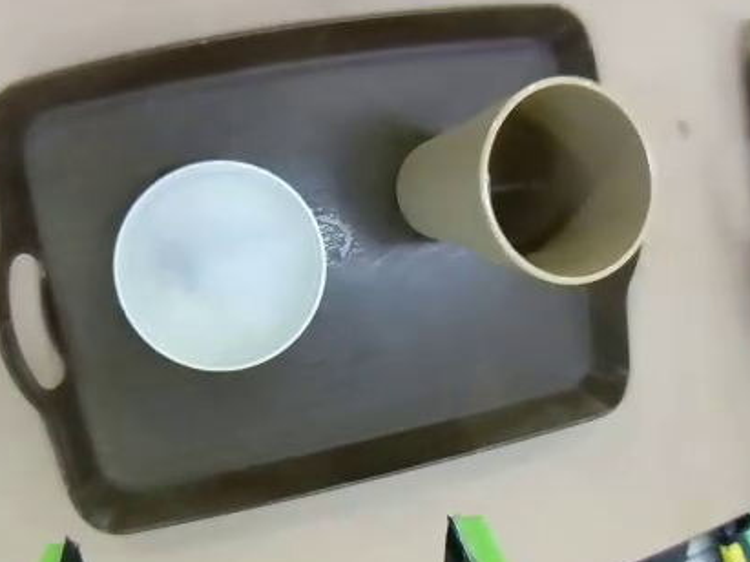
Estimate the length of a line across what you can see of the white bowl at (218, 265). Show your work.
True span ≈ 11.7 cm
Edges: (145, 340), (293, 192)
Apparent span = sqrt((293 - 145)^2 + (340 - 192)^2) = 209 px
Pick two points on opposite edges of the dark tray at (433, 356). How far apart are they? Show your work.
True span ≈ 28.6 cm
Edges: (262, 31), (350, 482)
Apparent span = sqrt((350 - 262)^2 + (482 - 31)^2) = 460 px
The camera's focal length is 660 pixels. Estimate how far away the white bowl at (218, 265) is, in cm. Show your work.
Depth = focal length * true span / apparent span = 660 * 11.7 / 209 = 36.9 cm
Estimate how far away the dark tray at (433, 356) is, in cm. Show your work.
Depth = focal length * true span / apparent span = 660 * 28.6 / 460 = 41.0 cm
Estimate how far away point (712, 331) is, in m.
0.478
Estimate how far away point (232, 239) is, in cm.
37.1
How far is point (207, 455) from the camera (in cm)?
42.7
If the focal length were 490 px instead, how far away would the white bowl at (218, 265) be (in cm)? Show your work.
Depth = focal length * true span / apparent span = 490 * 11.7 / 209 = 27.4 cm
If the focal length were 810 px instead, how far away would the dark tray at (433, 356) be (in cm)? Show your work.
Depth = focal length * true span / apparent span = 810 * 28.6 / 460 = 50.4 cm
